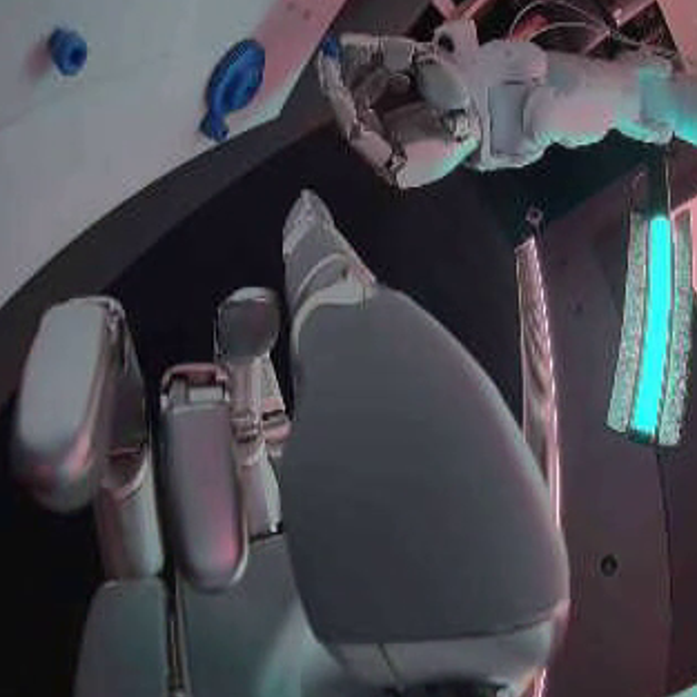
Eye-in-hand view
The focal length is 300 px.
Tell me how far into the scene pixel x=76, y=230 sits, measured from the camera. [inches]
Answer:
About 6.2 inches.
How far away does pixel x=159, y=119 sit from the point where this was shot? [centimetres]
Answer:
About 16.8 centimetres.
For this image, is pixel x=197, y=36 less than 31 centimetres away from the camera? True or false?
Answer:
True.
